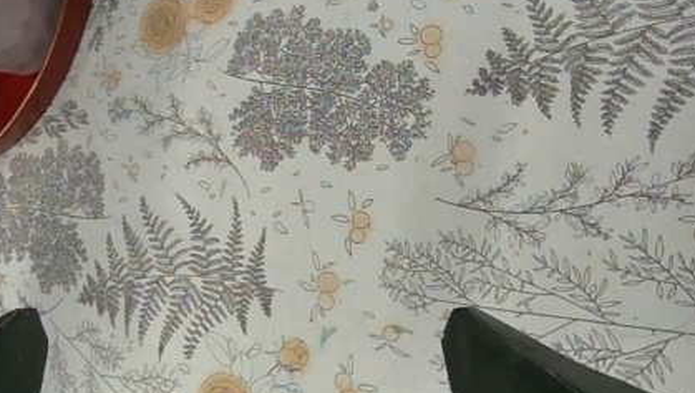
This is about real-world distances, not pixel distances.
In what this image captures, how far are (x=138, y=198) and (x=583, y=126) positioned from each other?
26.2cm

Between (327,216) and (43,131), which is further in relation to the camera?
(43,131)

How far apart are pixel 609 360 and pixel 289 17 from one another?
236 millimetres

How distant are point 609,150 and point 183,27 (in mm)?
256

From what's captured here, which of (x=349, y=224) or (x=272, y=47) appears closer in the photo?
(x=349, y=224)

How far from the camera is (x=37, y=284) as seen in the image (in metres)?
0.48

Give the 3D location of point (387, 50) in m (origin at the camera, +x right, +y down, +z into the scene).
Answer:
(0.018, -0.073, 0.372)

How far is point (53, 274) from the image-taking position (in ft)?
1.56

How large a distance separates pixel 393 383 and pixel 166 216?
17.4cm

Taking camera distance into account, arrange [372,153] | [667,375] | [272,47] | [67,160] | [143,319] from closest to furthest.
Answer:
1. [667,375]
2. [372,153]
3. [272,47]
4. [143,319]
5. [67,160]

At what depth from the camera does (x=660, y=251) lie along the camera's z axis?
30.6cm

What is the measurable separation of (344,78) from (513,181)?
0.10 meters

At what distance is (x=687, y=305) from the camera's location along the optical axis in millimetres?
300

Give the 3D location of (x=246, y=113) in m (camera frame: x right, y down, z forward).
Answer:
(-0.059, -0.047, 0.409)

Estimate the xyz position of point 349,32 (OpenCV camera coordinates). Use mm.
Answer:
(-1, -85, 383)

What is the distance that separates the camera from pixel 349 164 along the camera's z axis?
37.6cm

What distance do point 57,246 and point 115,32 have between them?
0.15 meters

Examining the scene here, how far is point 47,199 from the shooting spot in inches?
19.12

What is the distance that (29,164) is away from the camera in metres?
0.50

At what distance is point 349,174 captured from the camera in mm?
375

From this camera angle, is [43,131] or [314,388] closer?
[314,388]

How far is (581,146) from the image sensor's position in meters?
0.32

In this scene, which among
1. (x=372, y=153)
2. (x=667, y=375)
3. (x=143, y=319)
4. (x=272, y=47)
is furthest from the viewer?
(x=143, y=319)
